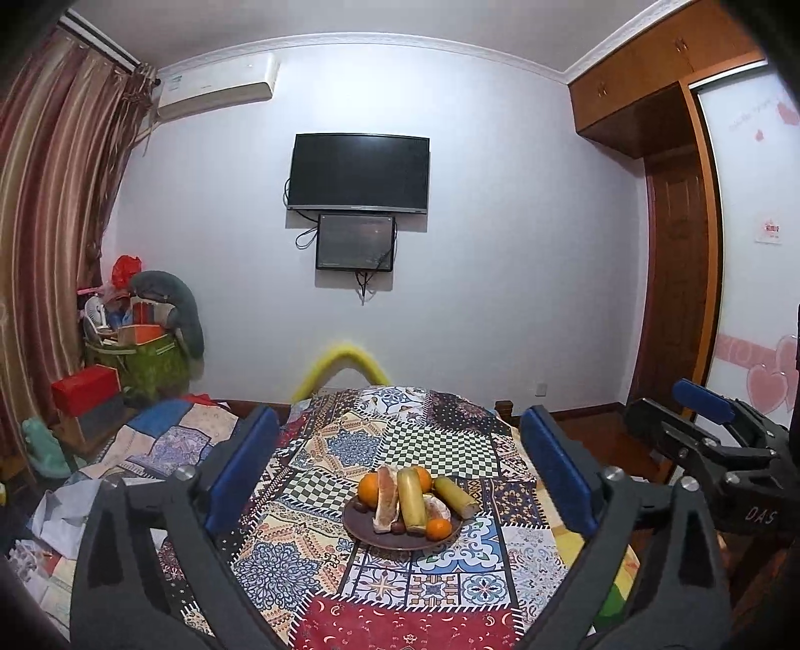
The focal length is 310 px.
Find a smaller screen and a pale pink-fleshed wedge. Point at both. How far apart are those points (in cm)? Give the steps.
Smaller screen: pixel (356, 243), depth ≈ 150.1 cm
Pale pink-fleshed wedge: pixel (387, 500), depth ≈ 42.3 cm
Offset in the image plane ≈ 70.6 cm
Depth offset = 150.1 - 42.3 = 107.8 cm
Distance = sqrt(offset in the image plane^2 + depth offset^2) = sqrt(70.6^2 + 107.8^2) = 128.9 cm
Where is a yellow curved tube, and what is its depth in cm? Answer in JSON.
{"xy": [343, 352], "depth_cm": 164.2}
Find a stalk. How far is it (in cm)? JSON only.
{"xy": [411, 502], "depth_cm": 41.6}
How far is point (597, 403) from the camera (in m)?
1.98
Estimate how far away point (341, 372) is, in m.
1.67
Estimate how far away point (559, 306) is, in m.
1.77
